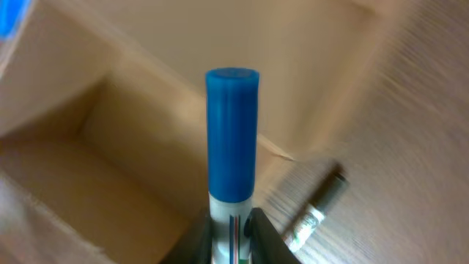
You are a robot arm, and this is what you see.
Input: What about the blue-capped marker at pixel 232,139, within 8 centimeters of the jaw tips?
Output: yes
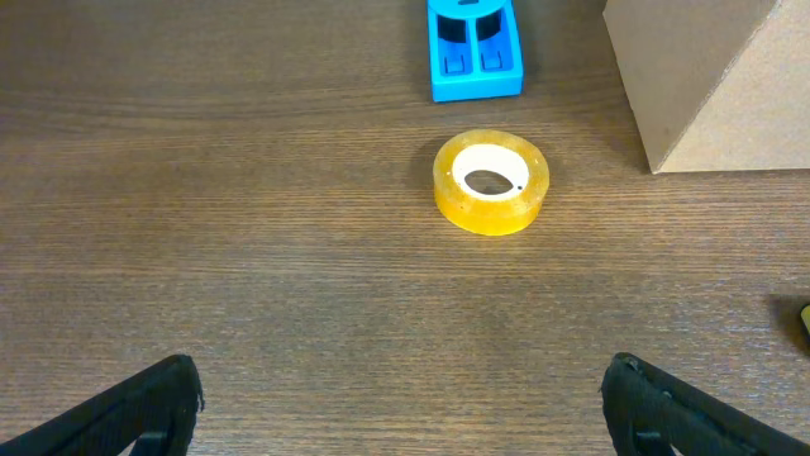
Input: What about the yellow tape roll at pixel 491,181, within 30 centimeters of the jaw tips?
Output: yes
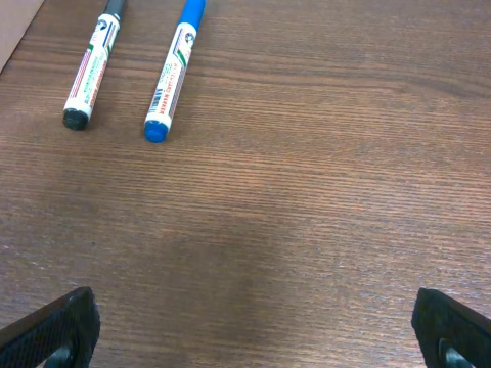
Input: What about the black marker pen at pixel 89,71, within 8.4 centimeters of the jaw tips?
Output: no
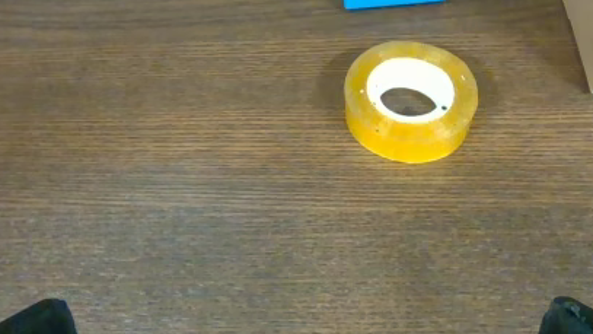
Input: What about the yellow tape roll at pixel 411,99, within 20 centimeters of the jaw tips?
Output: yes
